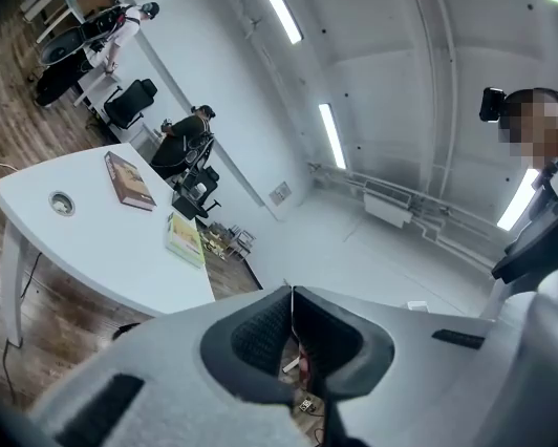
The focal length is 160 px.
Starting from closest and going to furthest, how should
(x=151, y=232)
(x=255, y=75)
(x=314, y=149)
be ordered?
(x=151, y=232)
(x=255, y=75)
(x=314, y=149)

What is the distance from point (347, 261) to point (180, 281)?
295.8 centimetres

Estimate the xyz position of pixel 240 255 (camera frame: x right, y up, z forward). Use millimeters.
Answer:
(-929, -782, 3813)

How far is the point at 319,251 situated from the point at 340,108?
110.36 inches

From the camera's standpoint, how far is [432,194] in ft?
6.417

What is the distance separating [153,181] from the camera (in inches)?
28.51

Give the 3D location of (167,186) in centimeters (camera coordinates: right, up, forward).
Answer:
(-69.7, 21.8, 86.6)

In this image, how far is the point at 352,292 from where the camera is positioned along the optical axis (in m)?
2.491

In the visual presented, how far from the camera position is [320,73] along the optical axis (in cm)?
185.4

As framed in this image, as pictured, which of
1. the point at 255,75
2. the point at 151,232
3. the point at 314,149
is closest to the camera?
the point at 151,232

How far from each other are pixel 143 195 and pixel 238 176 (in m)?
3.042

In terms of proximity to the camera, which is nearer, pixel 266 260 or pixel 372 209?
pixel 372 209

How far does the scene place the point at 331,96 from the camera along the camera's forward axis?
2141 millimetres

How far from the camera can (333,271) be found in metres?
2.885

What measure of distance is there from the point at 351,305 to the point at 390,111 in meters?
2.776

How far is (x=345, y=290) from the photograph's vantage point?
257.5 centimetres

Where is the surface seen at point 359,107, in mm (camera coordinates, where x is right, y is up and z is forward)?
(1283, 1863, 1985)

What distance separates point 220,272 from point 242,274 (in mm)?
825

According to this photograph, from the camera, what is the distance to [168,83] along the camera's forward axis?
5.957 ft

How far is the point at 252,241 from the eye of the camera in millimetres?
4046

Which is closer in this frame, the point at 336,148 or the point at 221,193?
the point at 336,148

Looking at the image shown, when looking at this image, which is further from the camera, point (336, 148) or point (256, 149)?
point (256, 149)

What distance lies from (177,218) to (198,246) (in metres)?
0.152
